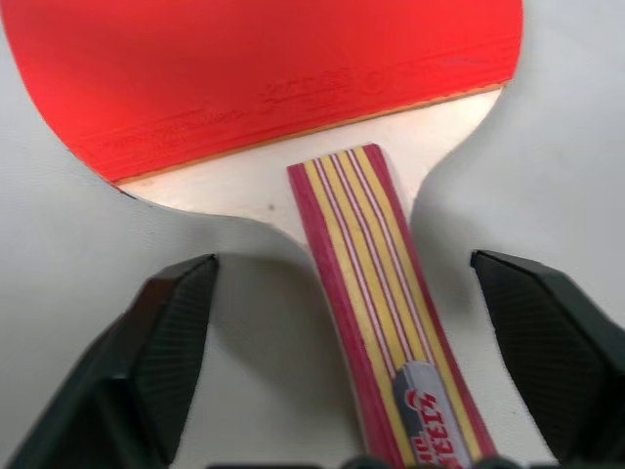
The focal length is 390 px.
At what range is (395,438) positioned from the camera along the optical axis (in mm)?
81

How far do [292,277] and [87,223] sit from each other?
5.8 cm

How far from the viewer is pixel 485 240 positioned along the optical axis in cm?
11.5

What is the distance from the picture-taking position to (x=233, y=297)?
4.09 inches

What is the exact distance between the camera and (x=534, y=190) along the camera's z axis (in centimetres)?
12.0

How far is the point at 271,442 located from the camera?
0.313ft

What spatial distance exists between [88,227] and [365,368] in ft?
0.267

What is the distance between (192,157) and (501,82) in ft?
0.307

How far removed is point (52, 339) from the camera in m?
0.098

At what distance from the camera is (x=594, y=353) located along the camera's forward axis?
0.204 feet

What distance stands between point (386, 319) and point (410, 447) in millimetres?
27

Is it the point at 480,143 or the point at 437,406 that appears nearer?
the point at 437,406

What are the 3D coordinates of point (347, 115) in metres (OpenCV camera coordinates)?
(0.011, -0.033, 0.108)

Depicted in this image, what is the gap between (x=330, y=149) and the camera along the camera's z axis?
107 mm

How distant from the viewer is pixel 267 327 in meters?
0.103

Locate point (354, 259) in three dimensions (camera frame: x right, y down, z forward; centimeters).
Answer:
(1.2, 0.6, 9.4)

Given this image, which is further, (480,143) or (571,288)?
(480,143)

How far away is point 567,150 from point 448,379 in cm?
8.8

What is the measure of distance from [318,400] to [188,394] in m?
0.037

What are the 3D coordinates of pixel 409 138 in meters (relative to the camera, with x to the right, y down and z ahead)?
(0.030, -0.028, 0.111)
